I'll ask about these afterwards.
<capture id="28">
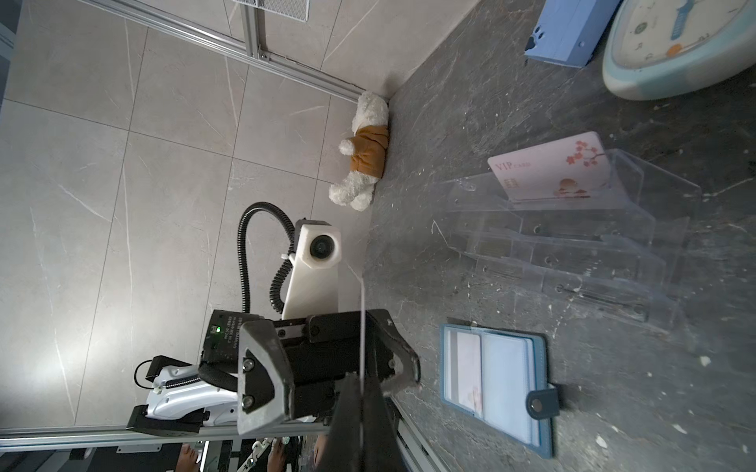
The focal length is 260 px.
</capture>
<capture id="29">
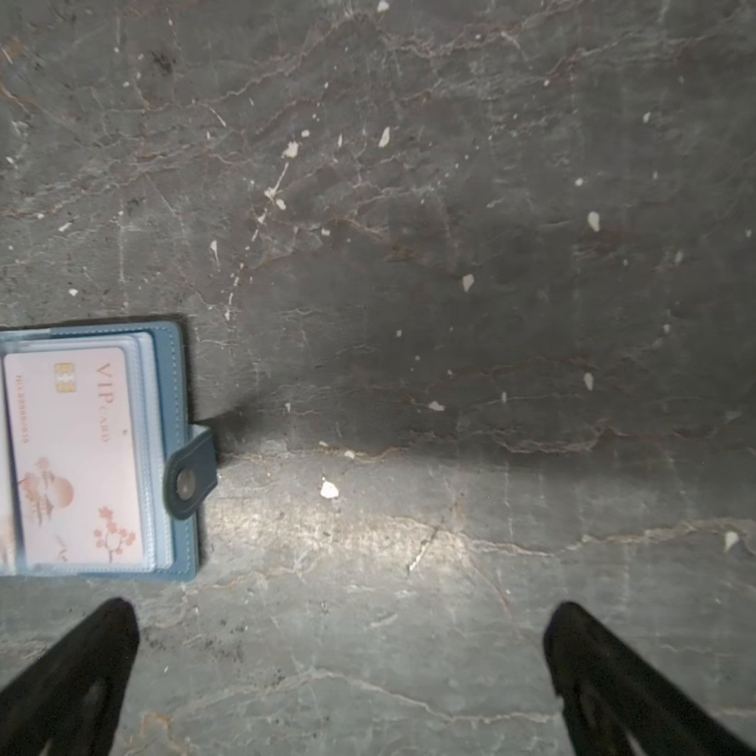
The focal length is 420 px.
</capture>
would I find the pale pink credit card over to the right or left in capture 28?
right

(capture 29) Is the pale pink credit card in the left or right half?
left

